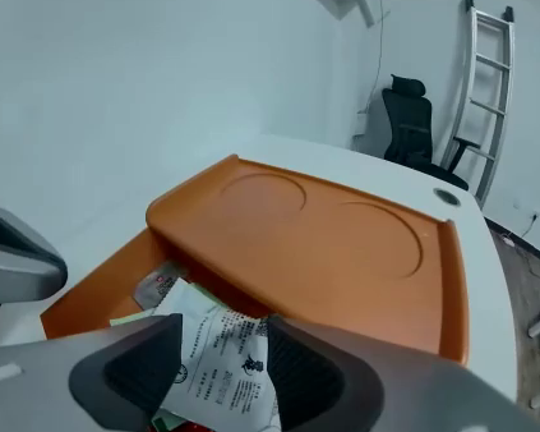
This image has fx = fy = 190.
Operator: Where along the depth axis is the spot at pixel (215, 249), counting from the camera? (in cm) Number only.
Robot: 12.9
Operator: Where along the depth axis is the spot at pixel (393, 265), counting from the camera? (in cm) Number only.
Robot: 12.7
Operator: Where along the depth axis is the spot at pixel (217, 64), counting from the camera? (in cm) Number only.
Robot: 36.2
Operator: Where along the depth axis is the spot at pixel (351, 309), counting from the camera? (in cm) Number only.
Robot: 10.2
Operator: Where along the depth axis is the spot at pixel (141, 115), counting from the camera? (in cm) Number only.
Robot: 26.1
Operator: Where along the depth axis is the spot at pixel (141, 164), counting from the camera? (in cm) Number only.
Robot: 29.3
